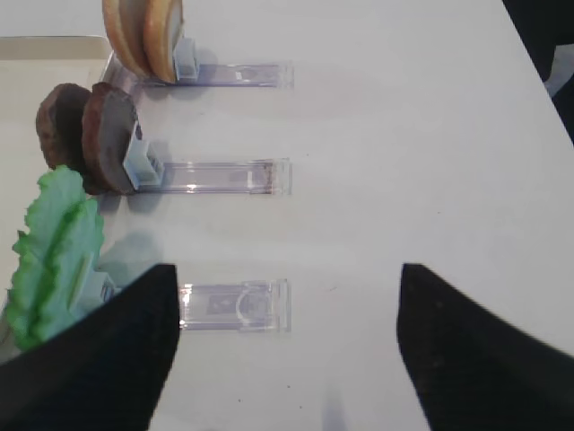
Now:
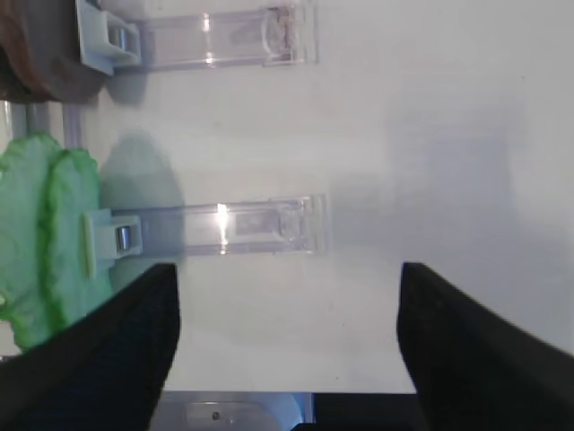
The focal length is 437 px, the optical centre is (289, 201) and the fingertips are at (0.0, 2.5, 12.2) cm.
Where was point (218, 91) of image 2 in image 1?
[213, 207]
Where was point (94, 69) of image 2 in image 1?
[127, 175]
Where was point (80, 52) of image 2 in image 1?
[124, 157]
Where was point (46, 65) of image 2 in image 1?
[104, 147]
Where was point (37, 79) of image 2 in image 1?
[96, 150]
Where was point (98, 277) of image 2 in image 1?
[75, 312]
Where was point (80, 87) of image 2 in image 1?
[117, 177]
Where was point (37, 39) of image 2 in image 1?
[105, 129]
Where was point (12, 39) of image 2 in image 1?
[91, 122]
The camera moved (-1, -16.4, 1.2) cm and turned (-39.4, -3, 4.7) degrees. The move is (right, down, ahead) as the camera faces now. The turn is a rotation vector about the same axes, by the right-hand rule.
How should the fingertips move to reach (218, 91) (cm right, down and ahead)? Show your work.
In image 1: (213, 207)
Lens distortion: small
With the camera's turn undone = (213, 207) rotated by (39.4, 3, -4.7) degrees = (206, -138)
Shift in y = -138 - 91 = -229 px
Pixels from centre = -138 - 201 = -339 px
Depth = (focal length * move down - pixels from centre * move ahead) / shift = (437 * (-16.4) - (-339) * 1.2) / (-229) = (-7166.8 - (-406.8)) / (-229) = -6760 / (-229) = 29.5 cm
Right of the camera = (x - centre x) * depth / focal length = (218 - 289) * 29.5 / 437 = -4.8 cm
Down from the camera = (y - centre y) * depth / focal length = (91 - 201) * 29.5 / 437 = -7.4 cm
From the fingertips = (right, down, depth) - fingertips = (-4.8, -7.4, 29.5) - (0.0, 2.5, 12.2) = (-4.8, -9.9, 17.3) cm
If I closed now, would that point be between the fingertips? no
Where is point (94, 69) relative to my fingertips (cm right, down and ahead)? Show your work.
In image 1: (127, 175)
Lens distortion: small
With the camera's turn undone = (127, 175) rotated by (39.4, 3, -4.7) degrees = (86, -177)
Shift in y = -177 - 69 = -246 px
Pixels from centre = -177 - 201 = -378 px
Depth = (focal length * move down - pixels from centre * move ahead) / shift = (437 * (-16.4) - (-378) * 1.2) / (-246) = (-7166.8 - (-453.6)) / (-246) = -6713.2 / (-246) = 27.3 cm
Right of the camera = (x - centre x) * depth / focal length = (94 - 289) * 27.3 / 437 = -12.2 cm
Down from the camera = (y - centre y) * depth / focal length = (69 - 201) * 27.3 / 437 = -8.2 cm
From the fingertips = (right, down, depth) - fingertips = (-12.2, -8.2, 27.3) - (0.0, 2.5, 12.2) = (-12.2, -10.7, 15.1) cm
If I closed now, would that point be between the fingertips? no
